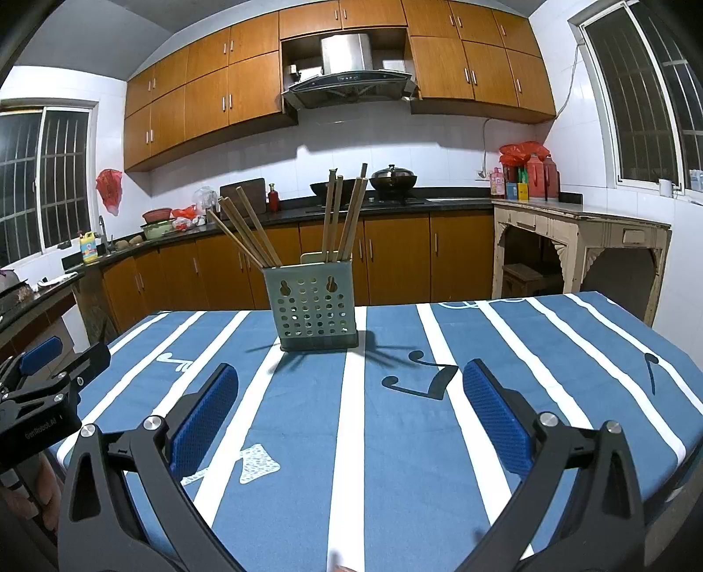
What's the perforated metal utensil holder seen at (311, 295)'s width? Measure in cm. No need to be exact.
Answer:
approx. 12 centimeters
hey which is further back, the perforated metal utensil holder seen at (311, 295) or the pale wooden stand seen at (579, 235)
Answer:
the pale wooden stand
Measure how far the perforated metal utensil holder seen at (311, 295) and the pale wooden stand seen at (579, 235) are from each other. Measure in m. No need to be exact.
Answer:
approx. 0.88 meters
